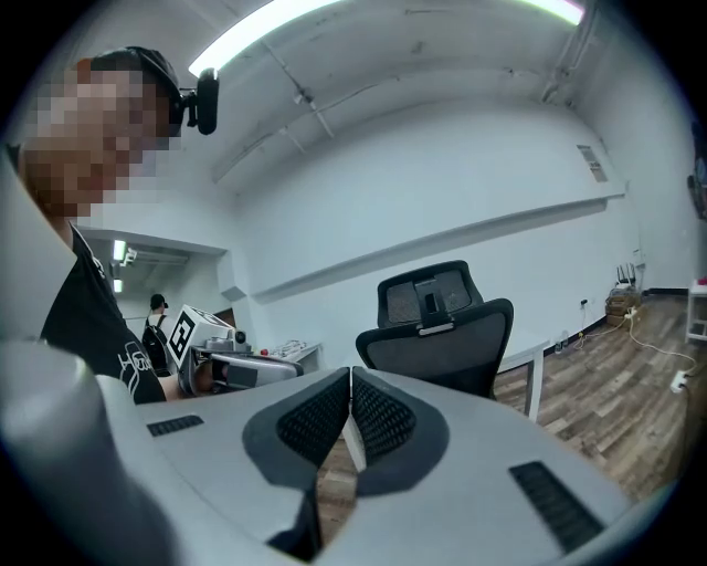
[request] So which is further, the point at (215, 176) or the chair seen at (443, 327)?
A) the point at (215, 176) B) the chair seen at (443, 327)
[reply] A)
